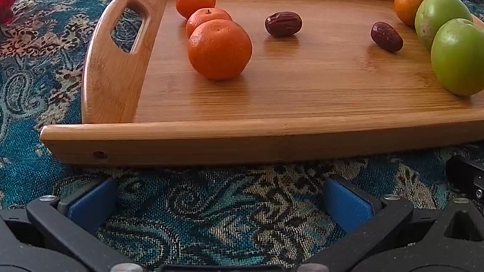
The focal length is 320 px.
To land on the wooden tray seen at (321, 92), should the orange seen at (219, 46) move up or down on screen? down
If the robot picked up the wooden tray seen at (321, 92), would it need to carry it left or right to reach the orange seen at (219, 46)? left
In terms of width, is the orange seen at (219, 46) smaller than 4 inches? yep
